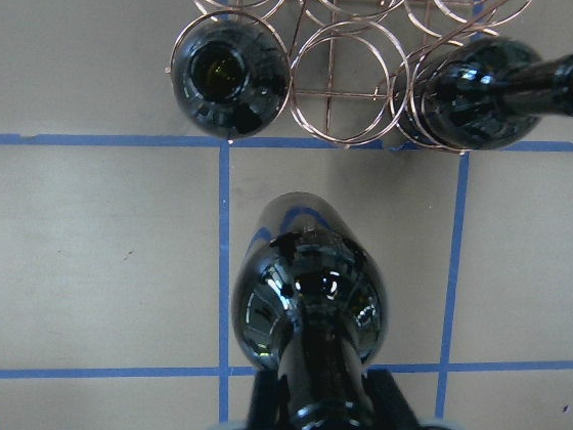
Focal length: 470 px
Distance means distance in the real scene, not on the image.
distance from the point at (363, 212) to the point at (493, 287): 0.164 m
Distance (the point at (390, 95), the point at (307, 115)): 0.085 m
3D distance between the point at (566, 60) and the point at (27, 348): 0.522 m
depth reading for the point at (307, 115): 0.455 m
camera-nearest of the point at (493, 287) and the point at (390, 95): the point at (390, 95)
